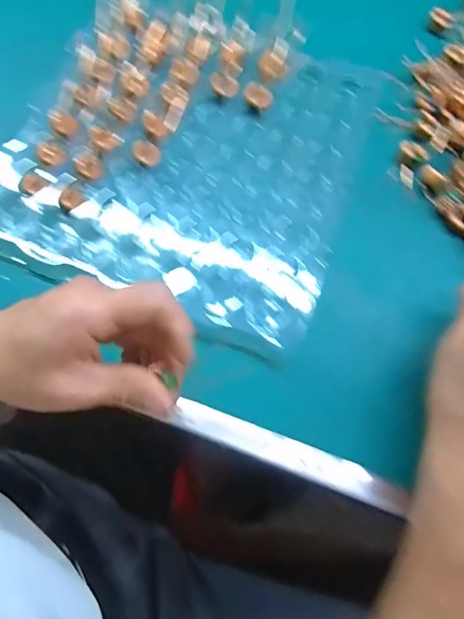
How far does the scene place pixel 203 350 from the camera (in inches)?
12.95

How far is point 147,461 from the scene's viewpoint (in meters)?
0.534

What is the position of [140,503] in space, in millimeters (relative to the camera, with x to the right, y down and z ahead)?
(-116, 245, 528)

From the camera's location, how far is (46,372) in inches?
8.62

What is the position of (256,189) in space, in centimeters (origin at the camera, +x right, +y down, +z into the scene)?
(2.1, -10.7, 36.8)

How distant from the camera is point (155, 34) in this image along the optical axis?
1.270ft

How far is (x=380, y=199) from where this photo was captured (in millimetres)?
383

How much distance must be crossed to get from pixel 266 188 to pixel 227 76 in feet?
0.378

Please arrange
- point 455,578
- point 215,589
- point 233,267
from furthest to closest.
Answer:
point 215,589 → point 233,267 → point 455,578

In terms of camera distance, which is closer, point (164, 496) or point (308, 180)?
point (308, 180)

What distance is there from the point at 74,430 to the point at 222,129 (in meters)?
0.390

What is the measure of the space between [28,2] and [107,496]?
2.207 feet

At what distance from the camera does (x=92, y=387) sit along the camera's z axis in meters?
0.225

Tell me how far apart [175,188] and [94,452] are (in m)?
0.352

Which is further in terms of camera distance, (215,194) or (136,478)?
(136,478)

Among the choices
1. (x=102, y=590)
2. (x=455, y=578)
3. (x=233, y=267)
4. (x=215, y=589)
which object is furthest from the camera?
(x=215, y=589)

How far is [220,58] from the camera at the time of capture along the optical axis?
0.391 meters

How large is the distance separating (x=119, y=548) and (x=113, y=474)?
129 mm

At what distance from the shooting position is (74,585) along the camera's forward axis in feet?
1.134

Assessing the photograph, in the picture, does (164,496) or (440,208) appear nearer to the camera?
(440,208)

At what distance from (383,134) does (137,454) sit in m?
0.460

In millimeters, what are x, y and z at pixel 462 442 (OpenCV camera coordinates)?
(142, 82, 264)

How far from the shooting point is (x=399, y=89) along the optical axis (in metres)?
0.398
